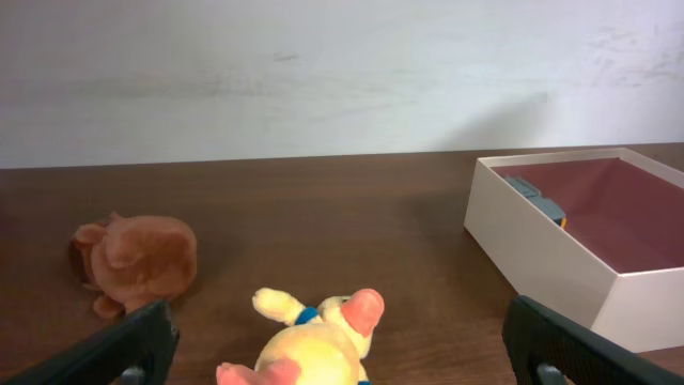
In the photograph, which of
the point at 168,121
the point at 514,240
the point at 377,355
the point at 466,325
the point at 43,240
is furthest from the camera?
the point at 168,121

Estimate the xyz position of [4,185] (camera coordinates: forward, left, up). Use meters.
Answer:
(0.515, 0.508, 0.011)

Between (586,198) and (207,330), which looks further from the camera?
(586,198)

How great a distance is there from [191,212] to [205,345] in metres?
0.22

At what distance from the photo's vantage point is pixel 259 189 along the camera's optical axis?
0.51 metres

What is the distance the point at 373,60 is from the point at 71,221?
0.47 metres

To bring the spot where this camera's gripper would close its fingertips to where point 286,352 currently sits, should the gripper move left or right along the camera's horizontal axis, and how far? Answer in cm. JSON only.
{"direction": "left", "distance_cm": 3.2}

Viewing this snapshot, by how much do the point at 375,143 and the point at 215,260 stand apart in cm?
34.4

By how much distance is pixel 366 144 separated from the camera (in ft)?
2.00

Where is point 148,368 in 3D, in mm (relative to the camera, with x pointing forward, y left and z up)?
(83, 47, -42)

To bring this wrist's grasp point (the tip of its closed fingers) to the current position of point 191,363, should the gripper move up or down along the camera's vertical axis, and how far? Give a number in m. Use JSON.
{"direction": "down", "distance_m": 0.099}

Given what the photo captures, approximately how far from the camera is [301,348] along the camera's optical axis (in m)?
0.21

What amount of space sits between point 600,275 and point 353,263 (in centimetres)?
21.4

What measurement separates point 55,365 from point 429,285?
319 millimetres

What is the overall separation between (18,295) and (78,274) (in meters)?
0.07

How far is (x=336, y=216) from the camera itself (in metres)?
0.45

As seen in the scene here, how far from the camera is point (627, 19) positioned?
551mm

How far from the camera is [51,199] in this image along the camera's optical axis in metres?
0.48

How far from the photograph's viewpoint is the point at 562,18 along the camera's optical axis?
21.27 inches

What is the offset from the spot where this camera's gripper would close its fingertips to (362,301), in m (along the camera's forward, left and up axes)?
(0.151, -0.015, -0.043)

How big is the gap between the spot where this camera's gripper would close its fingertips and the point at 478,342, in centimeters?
24.0

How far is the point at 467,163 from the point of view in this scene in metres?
0.59

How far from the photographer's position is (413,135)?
609 mm

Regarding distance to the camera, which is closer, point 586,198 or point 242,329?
point 242,329

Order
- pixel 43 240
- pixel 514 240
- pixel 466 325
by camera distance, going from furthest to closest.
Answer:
pixel 43 240 → pixel 514 240 → pixel 466 325

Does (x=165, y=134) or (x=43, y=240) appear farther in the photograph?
(x=165, y=134)

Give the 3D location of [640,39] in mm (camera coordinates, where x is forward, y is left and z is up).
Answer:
(568, -492, 254)
